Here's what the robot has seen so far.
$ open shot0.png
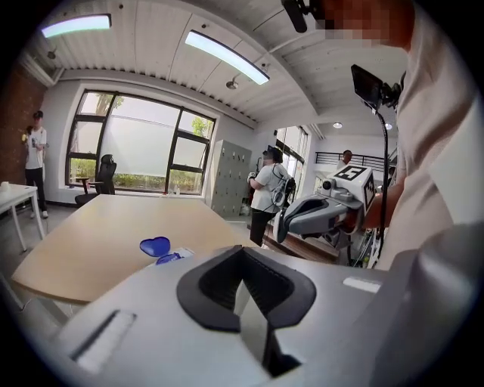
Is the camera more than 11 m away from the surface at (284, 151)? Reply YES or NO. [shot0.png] NO
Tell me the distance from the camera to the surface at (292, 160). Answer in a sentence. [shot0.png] The distance between the lens and the surface at (292, 160) is 5.91 m.
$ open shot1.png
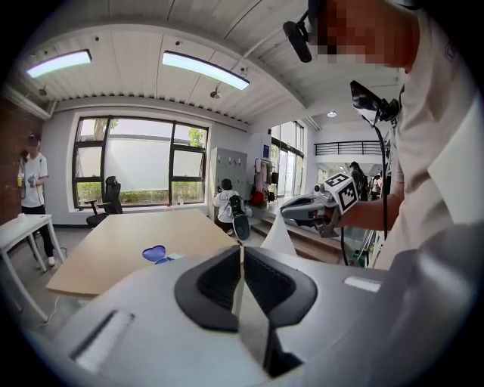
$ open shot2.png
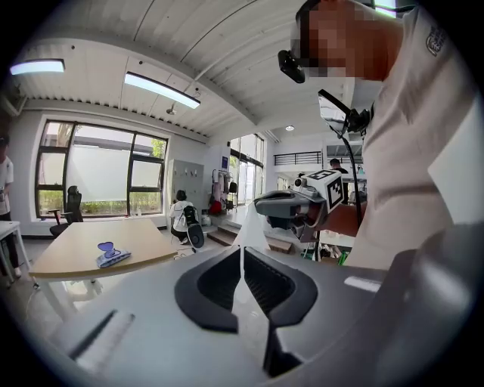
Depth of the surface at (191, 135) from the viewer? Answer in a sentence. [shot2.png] The scene depth at the surface at (191, 135) is 3.31 m.
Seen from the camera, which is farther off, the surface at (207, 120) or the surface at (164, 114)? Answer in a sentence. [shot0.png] Of the pair the surface at (207, 120) and the surface at (164, 114), the one farther out is the surface at (207, 120).
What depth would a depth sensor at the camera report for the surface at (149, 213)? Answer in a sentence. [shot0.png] Along the camera's viewing axis, the surface at (149, 213) is 0.64 m out.
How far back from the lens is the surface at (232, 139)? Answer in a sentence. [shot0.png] By my estimate, the surface at (232, 139) is 3.23 m from the camera.
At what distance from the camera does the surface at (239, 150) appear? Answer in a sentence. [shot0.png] By my estimate, the surface at (239, 150) is 2.89 m from the camera.
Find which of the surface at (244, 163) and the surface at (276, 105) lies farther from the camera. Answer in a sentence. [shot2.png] For the surface at (244, 163) versus the surface at (276, 105), the deeper object is the surface at (244, 163).
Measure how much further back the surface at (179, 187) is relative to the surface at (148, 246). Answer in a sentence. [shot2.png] The surface at (179, 187) is farther from the camera than the surface at (148, 246) by 2.11 m.
